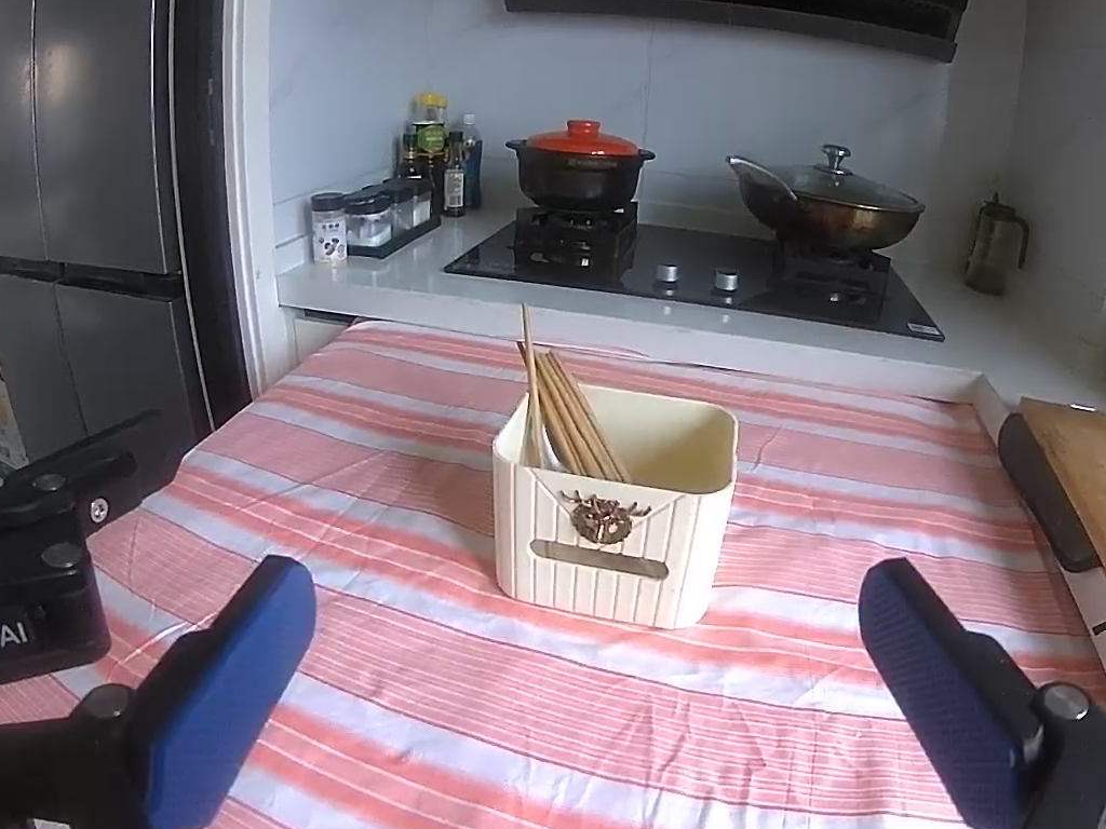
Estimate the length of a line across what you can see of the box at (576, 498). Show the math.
True size ≈ 15.4 cm
Opposite edges: (494, 485), (726, 522)
Apparent size = √((726 - 494)² + (522 - 485)²) = 235 px
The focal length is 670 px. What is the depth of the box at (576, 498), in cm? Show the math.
Distance from the camera = focal length · true size / apparent size = 670 · 15.4 / 235 = 43.9 cm
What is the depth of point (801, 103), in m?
1.208
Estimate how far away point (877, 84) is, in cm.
115.5
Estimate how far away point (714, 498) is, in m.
0.404
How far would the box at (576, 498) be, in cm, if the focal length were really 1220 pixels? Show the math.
Distance from the camera = focal length · true size / apparent size = 1220 · 15.4 / 235 = 79.9 cm
